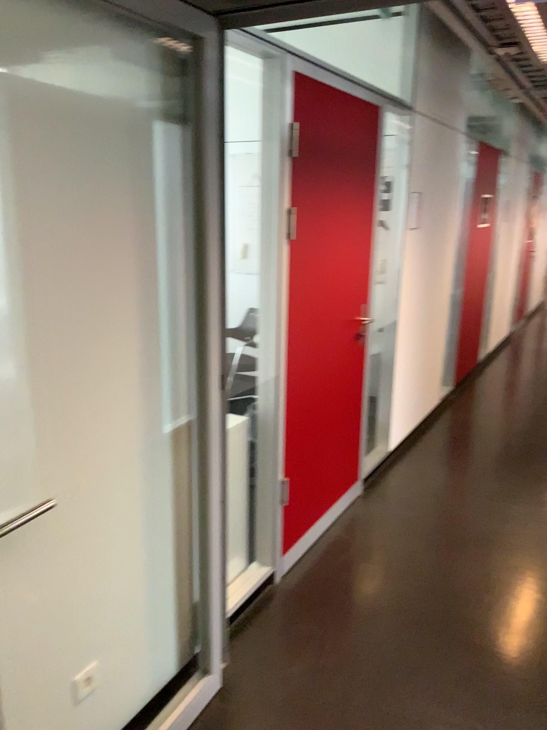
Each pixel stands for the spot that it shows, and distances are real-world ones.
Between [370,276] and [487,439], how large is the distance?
1.63m

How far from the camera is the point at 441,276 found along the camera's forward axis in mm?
4547

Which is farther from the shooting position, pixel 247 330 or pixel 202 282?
pixel 247 330

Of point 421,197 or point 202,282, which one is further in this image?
point 421,197

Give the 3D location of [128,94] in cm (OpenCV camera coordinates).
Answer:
(-36, -66, 153)

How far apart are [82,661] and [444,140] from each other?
412 centimetres

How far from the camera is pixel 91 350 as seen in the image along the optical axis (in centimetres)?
155

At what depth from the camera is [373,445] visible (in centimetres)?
363

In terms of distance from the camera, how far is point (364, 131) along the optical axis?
296cm

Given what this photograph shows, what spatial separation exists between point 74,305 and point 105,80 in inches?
21.6

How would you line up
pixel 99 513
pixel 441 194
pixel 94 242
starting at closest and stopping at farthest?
pixel 94 242 < pixel 99 513 < pixel 441 194

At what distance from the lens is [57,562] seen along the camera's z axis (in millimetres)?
1533

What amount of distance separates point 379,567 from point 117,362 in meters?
1.77

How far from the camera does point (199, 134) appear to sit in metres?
1.77

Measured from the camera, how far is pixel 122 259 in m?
1.61

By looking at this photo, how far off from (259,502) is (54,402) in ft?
4.19

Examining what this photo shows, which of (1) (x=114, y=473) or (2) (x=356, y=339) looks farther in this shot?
(2) (x=356, y=339)

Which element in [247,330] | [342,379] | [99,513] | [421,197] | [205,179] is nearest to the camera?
[99,513]

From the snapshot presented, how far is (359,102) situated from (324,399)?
1.38 meters

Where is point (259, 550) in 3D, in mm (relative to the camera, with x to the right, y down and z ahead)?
(-56, 827, 2602)

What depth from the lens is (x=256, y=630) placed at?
238cm

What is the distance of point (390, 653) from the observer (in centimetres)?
228

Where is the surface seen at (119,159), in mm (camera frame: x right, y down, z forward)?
(-391, -505, 1558)
